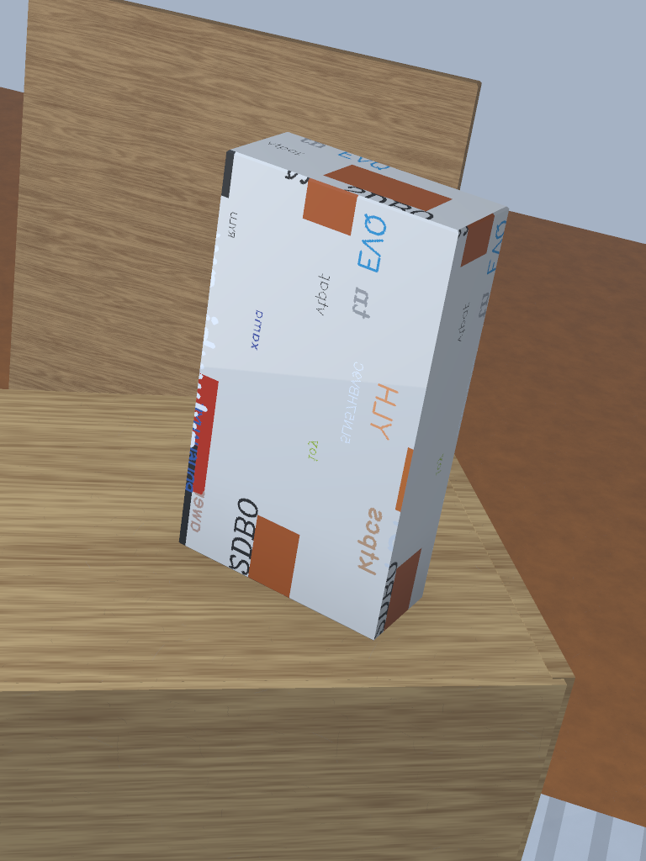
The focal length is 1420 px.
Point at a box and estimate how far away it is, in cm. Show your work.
Location: (335, 374)
Endpoints: (276, 590), (372, 161)
Apparent size = √((372 − 276)² + (590 − 161)²) = 440 px
Actual size ≈ 16.4 cm
Distance = focal length × actual size / apparent size = 1420 × 16.4 / 440 = 52.9 cm
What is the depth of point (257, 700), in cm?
49.2
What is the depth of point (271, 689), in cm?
49.0
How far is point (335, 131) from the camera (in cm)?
249.3
